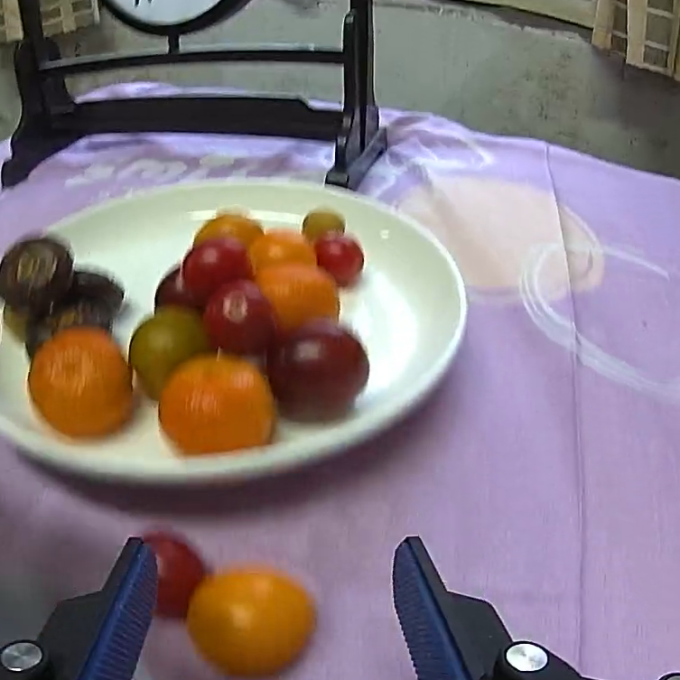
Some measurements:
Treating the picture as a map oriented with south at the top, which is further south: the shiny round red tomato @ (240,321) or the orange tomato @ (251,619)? the shiny round red tomato
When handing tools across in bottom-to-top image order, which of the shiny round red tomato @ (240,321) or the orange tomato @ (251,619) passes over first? the orange tomato
